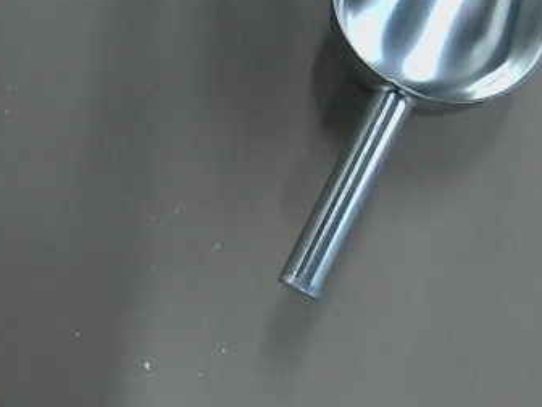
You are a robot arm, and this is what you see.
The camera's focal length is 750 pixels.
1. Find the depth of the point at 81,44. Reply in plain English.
The camera is 0.356 metres from the point at 81,44.
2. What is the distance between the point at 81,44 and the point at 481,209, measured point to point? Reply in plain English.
~0.208 metres
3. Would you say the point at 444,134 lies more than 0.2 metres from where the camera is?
yep
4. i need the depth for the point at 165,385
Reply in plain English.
It's roughly 0.350 metres from the lens.
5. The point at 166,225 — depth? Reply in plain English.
0.355 metres, roughly.
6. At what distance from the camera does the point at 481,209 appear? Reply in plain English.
Roughly 0.368 metres from the viewpoint.
